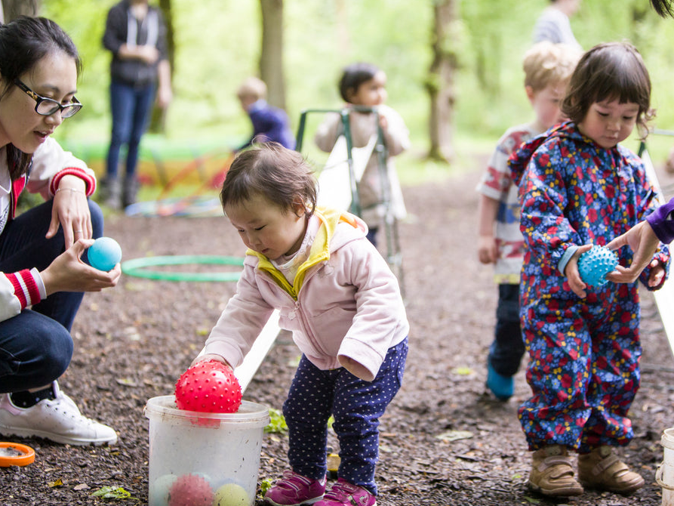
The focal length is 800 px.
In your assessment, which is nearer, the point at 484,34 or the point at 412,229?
the point at 412,229

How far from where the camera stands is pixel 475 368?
14.4ft

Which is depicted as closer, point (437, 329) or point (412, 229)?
point (437, 329)

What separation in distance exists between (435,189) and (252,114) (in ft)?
15.6

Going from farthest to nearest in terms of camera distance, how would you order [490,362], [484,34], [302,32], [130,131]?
[302,32] → [484,34] → [130,131] → [490,362]

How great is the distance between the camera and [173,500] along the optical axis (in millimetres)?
2246

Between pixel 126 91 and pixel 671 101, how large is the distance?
15.2 metres

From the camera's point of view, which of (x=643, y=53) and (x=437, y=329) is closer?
(x=437, y=329)

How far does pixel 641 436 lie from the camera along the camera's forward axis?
3.34 meters

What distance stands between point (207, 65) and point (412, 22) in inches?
256

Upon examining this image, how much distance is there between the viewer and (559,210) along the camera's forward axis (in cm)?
272

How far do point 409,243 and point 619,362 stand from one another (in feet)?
18.2

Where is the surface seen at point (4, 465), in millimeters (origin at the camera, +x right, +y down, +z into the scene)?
(-1084, 692, 2628)

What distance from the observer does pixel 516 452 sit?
10.5 feet

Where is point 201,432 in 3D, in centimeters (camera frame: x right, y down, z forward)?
(-37, 49, 218)

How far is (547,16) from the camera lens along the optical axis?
22.0 ft

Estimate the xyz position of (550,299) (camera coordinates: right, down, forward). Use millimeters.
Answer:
(735, 160, 2753)

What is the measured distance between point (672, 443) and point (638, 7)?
19308 millimetres

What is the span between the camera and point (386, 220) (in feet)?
15.6

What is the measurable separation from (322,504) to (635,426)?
1713 millimetres

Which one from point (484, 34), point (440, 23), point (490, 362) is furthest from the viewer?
point (484, 34)

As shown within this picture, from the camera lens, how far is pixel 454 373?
4.27m

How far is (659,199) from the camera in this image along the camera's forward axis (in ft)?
9.53
